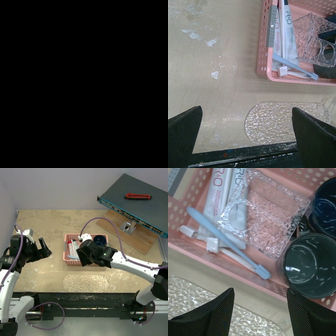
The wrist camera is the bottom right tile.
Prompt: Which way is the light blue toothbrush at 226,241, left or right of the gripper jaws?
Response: Left.

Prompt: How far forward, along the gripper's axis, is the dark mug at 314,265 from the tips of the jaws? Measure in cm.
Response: 11.1 cm.

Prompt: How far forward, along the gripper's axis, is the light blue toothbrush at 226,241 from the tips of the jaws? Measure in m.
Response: 0.127 m.

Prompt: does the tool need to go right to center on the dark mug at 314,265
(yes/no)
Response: Yes.

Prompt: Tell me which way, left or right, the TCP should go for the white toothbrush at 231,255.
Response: Left.

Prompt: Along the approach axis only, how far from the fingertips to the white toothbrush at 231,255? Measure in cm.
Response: 12.3 cm.

